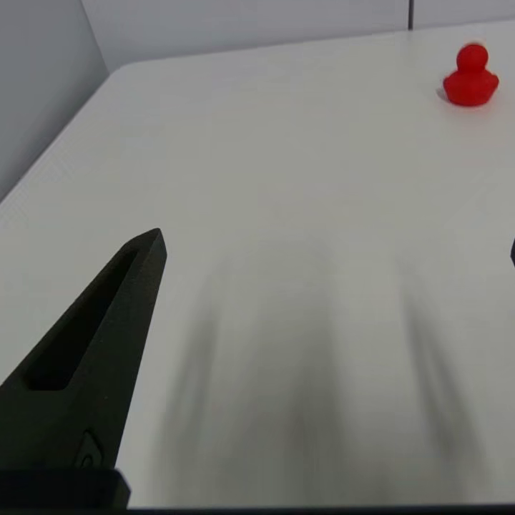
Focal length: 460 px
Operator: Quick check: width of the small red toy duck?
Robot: about 3.6 centimetres
